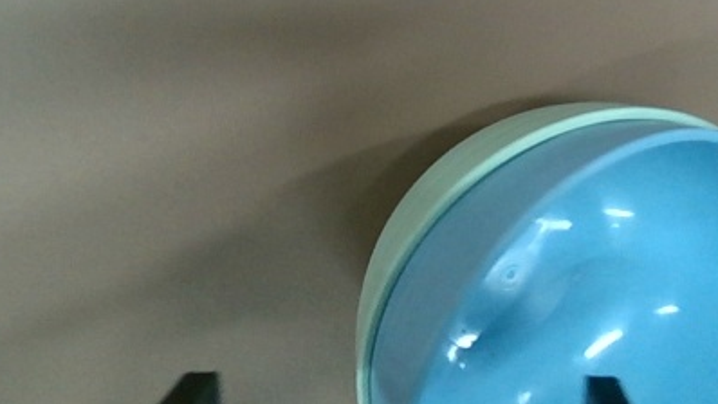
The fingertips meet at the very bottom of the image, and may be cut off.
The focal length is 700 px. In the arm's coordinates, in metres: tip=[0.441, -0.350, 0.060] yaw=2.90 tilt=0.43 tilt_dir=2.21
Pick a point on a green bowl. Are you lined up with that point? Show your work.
Green bowl: at (401, 231)
Spot straight below the gripper: (403, 398)
Error right in the image ~ 0.012 m
Error up in the image ~ 0.022 m
Image right, in the arm's axes = (cos(yaw), sin(yaw)) = (cos(2.90), sin(2.90)) = (-0.971, 0.239)
Image up, in the arm's axes = (-sin(yaw), cos(yaw)) = (-0.239, -0.971)
Move = error right * image right + error up * image up = 0.012 * (-0.971, 0.239) + 0.022 * (-0.239, -0.971) = (-0.017, -0.018) m
Goal = tip + move = (0.441, -0.350) + (-0.017, -0.018) = (0.424, -0.368) m
Length of the move = sqrt((-0.017)**2 + (-0.018)**2) = 0.025 m
Lined up (within 0.02 m)? 0.025 >= 0.02, so no
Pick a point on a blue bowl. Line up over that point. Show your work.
Blue bowl: at (623, 323)
Spot straight below the gripper: (403, 398)
Error right in the image ~ 0.088 m
Error up in the image ~ -0.029 m, ignoring height (the point only appears above the landing spot because of the viewpoint)
Image right, in the arm's axes = (cos(yaw), sin(yaw)) = (cos(2.90), sin(2.90)) = (-0.971, 0.239)
Image up, in the arm's axes = (-sin(yaw), cos(yaw)) = (-0.239, -0.971)
Move = error right * image right + error up * image up = 0.088 * (-0.971, 0.239) + (-0.029) * (-0.239, -0.971) = (-0.079, 0.049) m
Goal = tip + move = (0.441, -0.350) + (-0.079, 0.049) = (0.362, -0.301) m
Length of the move = sqrt((-0.079)**2 + 0.049**2) = 0.093 m
Lined up before the move (within 0.02 m)? 0.093 >= 0.02, so no
